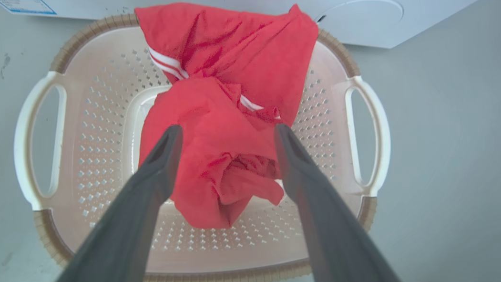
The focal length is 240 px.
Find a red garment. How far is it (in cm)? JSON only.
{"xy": [230, 56], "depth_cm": 26.2}
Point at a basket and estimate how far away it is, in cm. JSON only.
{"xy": [107, 80], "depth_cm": 26.1}
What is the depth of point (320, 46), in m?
0.252
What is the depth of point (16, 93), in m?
0.332
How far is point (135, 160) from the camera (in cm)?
32.4
